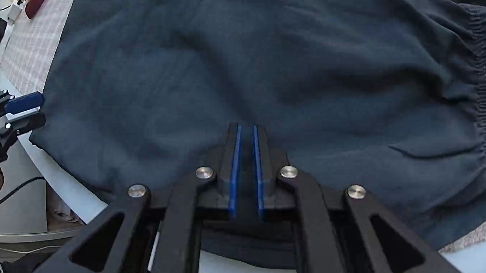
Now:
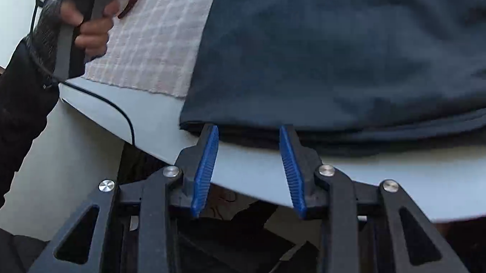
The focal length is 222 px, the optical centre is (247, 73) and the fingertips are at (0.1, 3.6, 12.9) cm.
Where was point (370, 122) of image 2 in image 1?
[114, 189]
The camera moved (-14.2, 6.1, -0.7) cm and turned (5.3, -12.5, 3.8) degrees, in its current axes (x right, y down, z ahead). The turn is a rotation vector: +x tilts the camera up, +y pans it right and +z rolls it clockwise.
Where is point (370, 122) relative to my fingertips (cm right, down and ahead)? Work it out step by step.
Match in image 1: (114, 189)
Lens distortion: too large to triangulate
Estimated depth ≈ 13.7 cm
Right of the camera ≈ 8.7 cm
Down from the camera ≈ 3.4 cm
Offset = (right, down, depth) − fingertips = (8.7, 3.4, 13.7) − (0.1, 3.6, 12.9) = (8.6, -0.2, 0.8) cm
Between the fingers? no
